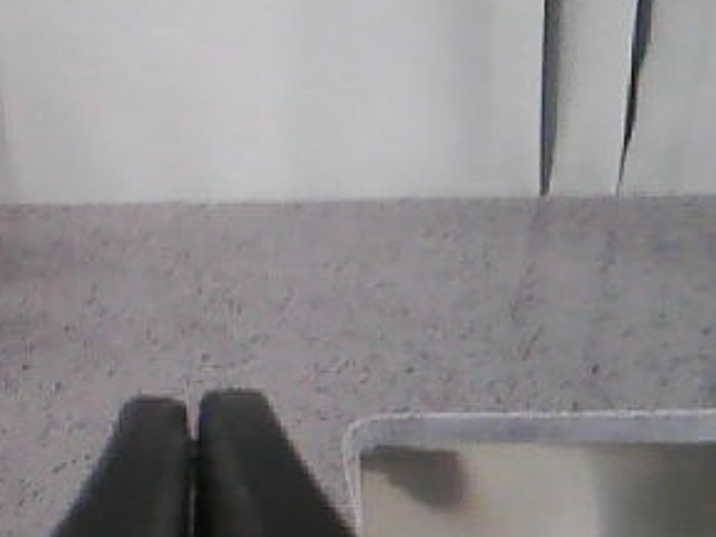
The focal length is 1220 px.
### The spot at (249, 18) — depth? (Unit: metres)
0.607m

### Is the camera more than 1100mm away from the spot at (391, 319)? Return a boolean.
false

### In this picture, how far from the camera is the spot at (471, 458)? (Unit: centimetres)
50.1cm

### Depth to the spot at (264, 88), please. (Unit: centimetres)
62.7cm

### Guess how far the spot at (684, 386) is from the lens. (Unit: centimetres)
54.3cm

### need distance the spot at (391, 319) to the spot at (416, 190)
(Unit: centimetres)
12.4cm

